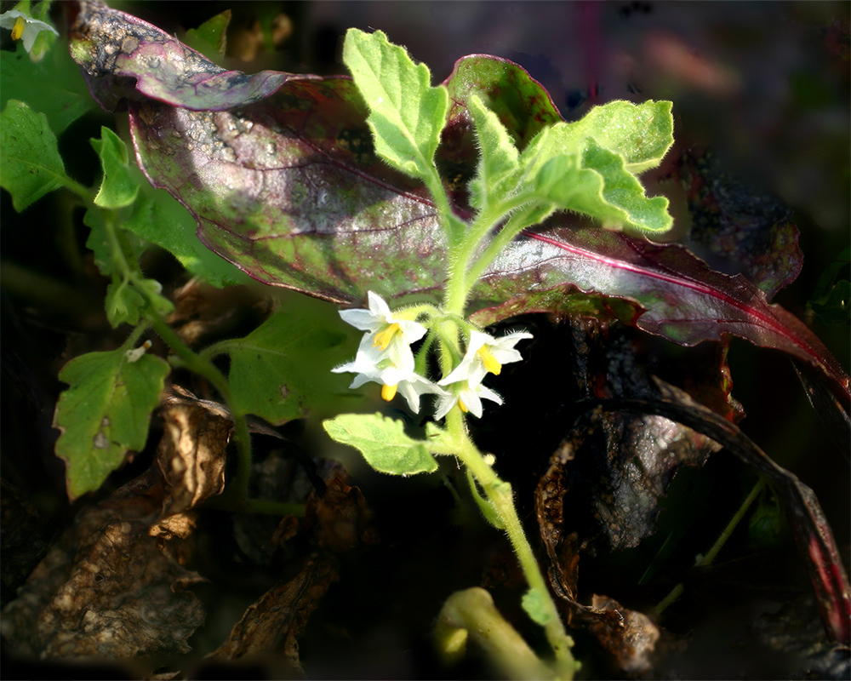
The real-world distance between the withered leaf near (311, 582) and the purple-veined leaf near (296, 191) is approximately 2.0 inches.
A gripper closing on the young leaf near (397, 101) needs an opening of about 0.4 inches.
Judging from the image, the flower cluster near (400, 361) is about 0.8 inches long.
